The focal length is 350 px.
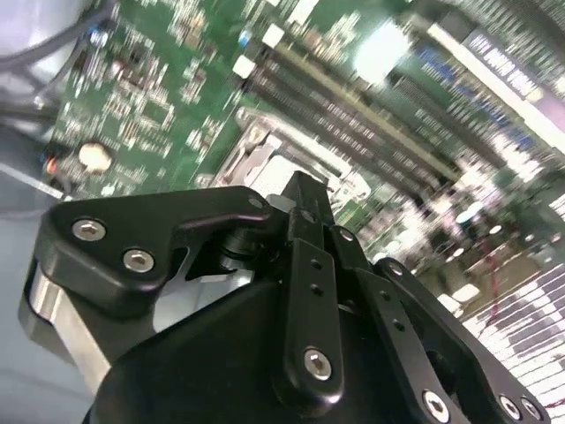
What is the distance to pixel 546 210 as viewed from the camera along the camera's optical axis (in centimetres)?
22.7

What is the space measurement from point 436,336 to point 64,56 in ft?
0.81

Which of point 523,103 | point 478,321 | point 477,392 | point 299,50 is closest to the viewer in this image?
point 477,392

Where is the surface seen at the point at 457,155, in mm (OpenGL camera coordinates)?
(113, 35, -222)

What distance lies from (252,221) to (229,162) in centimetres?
12.7

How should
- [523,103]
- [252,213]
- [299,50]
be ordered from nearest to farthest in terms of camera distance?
[252,213]
[523,103]
[299,50]

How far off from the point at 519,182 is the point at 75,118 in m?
0.29

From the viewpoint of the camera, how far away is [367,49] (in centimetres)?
18.9

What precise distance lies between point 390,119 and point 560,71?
9.2cm

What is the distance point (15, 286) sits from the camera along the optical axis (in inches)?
7.54

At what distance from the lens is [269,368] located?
65 millimetres

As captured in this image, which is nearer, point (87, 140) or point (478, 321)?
point (87, 140)

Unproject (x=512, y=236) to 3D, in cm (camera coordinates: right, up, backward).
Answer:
(16.4, -1.8, -24.5)

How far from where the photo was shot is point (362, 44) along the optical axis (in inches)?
7.41

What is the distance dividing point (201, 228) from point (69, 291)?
0.03m

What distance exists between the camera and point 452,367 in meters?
0.09

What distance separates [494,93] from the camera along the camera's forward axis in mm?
130

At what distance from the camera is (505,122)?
209mm

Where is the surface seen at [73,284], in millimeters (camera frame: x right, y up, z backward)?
(-41, -15, -68)

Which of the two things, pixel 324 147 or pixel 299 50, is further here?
pixel 324 147

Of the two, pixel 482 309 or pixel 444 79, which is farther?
pixel 482 309

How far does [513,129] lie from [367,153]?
8.8 cm

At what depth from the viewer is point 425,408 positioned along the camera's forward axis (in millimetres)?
62
